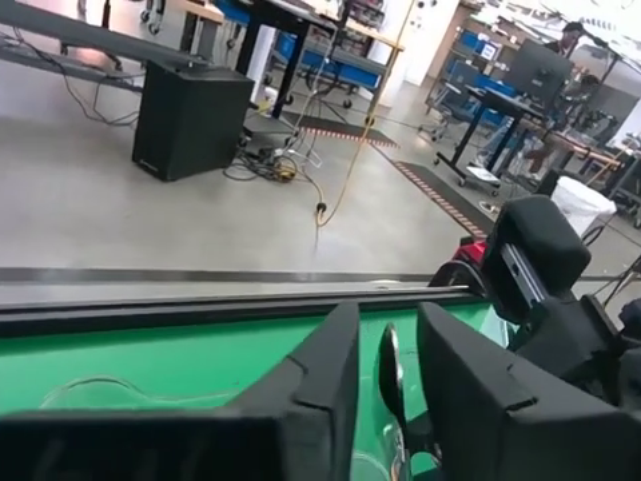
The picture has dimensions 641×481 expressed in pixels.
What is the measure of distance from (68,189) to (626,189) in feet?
17.567

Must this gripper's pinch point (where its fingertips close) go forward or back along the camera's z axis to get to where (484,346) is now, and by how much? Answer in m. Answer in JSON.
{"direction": "back", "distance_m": 0.031}

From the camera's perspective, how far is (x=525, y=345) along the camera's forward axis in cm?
16.3

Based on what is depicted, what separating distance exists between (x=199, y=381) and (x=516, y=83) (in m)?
4.409

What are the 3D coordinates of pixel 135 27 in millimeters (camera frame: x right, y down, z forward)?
(-1511, -1747, 3646)

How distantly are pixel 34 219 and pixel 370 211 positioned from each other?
2005 millimetres

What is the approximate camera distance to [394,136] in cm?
513.2

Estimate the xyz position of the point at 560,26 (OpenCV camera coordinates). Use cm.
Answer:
(285.7, -255.8, 495.4)

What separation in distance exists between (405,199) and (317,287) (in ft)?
5.665

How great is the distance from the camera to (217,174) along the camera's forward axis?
272.9cm

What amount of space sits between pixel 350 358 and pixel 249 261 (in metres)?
2.034

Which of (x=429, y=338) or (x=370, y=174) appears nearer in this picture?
(x=429, y=338)

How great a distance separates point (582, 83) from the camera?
4777 millimetres

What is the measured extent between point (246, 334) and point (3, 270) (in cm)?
146.9

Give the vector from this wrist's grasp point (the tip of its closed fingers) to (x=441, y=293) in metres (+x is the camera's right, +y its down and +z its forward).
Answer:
(0.152, 0.054, 0.488)

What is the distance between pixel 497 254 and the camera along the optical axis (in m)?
0.216

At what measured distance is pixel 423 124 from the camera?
5600 millimetres

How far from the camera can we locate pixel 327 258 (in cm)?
235.9

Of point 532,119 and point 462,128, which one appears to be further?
point 462,128

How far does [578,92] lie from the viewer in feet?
15.742

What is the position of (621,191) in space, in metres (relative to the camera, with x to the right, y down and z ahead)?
(3.446, -0.559, 4.699)

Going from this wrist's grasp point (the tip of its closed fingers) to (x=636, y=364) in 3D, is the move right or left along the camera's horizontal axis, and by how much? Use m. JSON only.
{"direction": "right", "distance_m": 0.097}

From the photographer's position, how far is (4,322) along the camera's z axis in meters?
0.326

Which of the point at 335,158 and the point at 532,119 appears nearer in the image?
the point at 335,158

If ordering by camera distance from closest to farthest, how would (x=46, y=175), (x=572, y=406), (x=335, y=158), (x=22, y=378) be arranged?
1. (x=572, y=406)
2. (x=22, y=378)
3. (x=46, y=175)
4. (x=335, y=158)

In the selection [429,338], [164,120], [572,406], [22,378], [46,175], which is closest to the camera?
[572,406]

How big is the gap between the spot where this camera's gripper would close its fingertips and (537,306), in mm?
91
